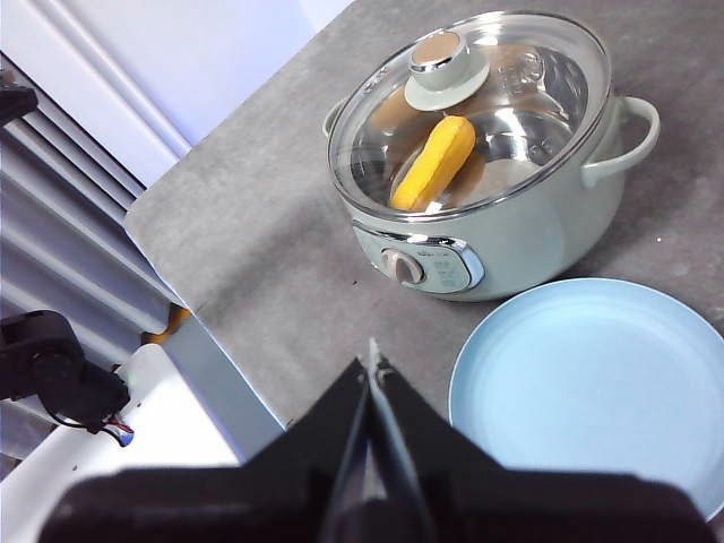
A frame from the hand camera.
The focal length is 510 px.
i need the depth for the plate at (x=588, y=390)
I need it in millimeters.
383 millimeters
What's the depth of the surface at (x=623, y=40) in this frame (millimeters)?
590 millimeters
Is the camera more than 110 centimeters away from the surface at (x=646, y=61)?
no
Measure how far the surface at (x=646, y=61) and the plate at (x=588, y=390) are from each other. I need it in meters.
0.387 meters
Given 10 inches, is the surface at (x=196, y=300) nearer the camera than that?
no
